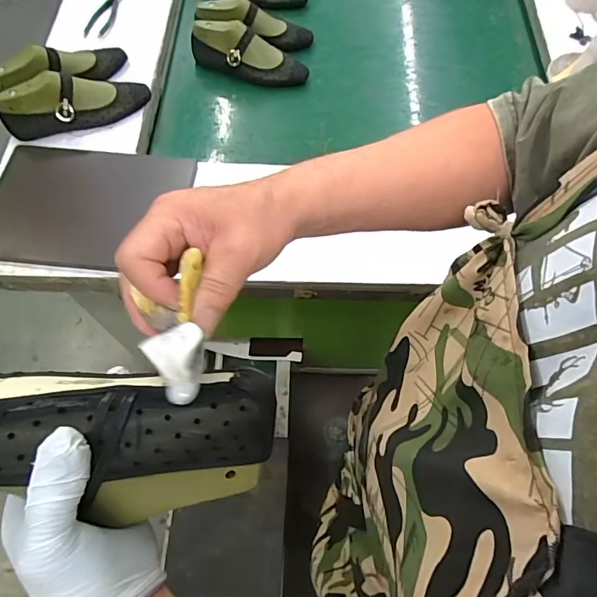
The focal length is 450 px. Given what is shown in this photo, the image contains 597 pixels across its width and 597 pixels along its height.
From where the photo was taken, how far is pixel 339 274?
726mm

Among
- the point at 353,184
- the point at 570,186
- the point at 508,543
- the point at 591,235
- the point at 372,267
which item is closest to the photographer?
the point at 508,543

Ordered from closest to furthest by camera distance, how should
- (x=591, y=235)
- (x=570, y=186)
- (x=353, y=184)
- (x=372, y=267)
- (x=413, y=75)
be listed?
(x=591, y=235)
(x=570, y=186)
(x=353, y=184)
(x=372, y=267)
(x=413, y=75)

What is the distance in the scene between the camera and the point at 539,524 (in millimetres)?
162

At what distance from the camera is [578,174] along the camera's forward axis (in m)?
0.232

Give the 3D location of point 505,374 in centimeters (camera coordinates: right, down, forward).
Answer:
(9.9, 3.6, 21.3)

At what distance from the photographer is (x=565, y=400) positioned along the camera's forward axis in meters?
0.177

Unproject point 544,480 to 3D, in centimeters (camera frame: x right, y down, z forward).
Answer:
(9.1, 6.8, 16.4)

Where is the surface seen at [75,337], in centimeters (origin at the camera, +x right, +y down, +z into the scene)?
(-77.2, 13.5, 157.2)

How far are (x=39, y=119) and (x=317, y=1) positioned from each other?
696mm

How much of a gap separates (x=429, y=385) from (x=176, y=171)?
698 millimetres

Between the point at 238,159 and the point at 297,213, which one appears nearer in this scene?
the point at 297,213

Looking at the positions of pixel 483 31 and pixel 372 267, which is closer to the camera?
pixel 372 267

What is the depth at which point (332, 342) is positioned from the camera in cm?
119.3

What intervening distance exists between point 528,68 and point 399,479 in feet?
3.450

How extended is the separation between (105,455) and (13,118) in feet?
2.667

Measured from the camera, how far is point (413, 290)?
73.9 centimetres

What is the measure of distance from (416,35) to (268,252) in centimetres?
100.3

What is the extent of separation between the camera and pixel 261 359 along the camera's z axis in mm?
1191

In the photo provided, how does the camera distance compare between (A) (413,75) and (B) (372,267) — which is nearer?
(B) (372,267)

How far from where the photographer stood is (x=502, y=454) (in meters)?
0.194

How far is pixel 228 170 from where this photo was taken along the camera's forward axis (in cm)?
84.5

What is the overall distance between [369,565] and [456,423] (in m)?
0.285
